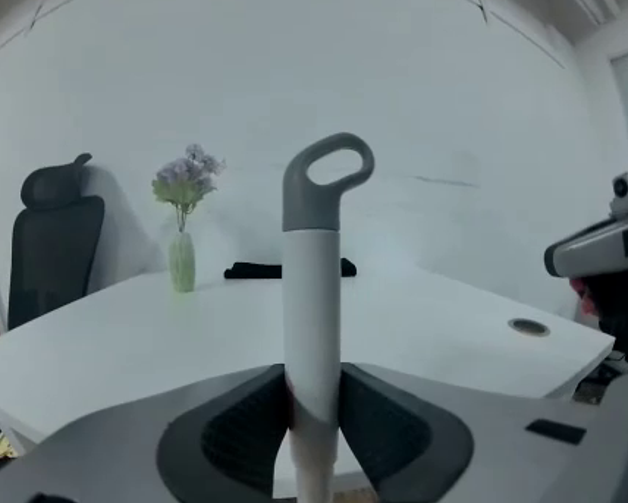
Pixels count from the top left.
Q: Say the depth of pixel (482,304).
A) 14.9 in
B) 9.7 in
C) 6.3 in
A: A
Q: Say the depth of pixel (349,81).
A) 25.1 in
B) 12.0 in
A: A
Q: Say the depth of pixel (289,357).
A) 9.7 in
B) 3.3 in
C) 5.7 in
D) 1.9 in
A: B
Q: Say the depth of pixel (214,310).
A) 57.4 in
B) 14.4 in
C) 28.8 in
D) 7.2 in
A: B
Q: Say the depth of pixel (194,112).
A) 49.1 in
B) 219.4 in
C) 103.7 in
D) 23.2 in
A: D
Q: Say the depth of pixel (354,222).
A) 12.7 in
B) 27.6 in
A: B
